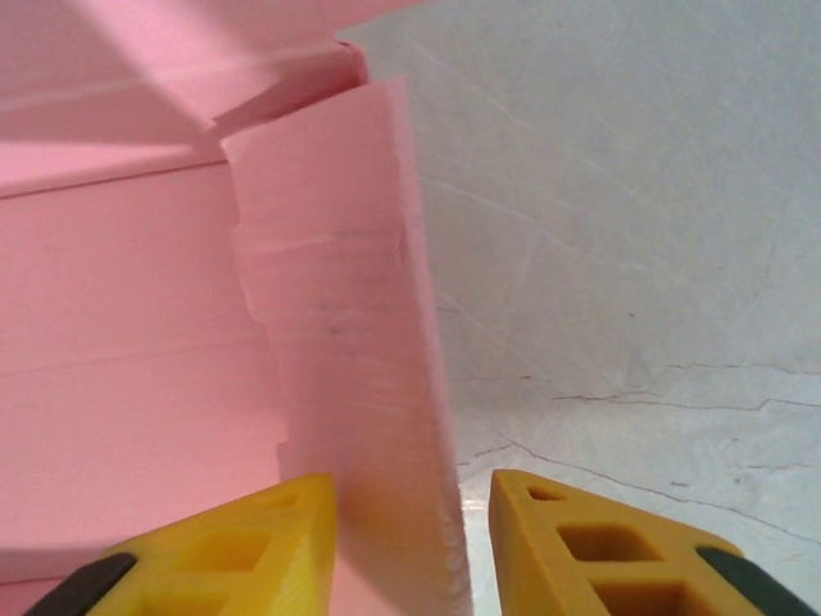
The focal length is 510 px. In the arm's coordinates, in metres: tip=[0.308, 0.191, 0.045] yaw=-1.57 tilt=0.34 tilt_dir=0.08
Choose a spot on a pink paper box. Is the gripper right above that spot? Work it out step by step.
Pink paper box: at (218, 326)
Spot straight below the gripper: (412, 499)
Gap right in the picture ≈ -0.047 m
Gap up in the picture ≈ 0.028 m
Picture right, in the arm's axes = (cos(yaw), sin(yaw)) = (cos(-1.57), sin(-1.57)) = (0.001, -1.000)
Picture up, in the arm's axes = (-sin(yaw), cos(yaw)) = (1.000, 0.001)
Move = gap right · picture right + gap up · picture up = -0.047 · (0.001, -1.000) + 0.028 · (1.000, 0.001) = (0.028, 0.047) m
Goal = tip + move = (0.308, 0.191) + (0.028, 0.047) = (0.336, 0.238) m
Distance to move = √(0.028² + 0.047²) = 0.055 m
Lined up (within 0.02 m)? 0.055 ≥ 0.02, so no
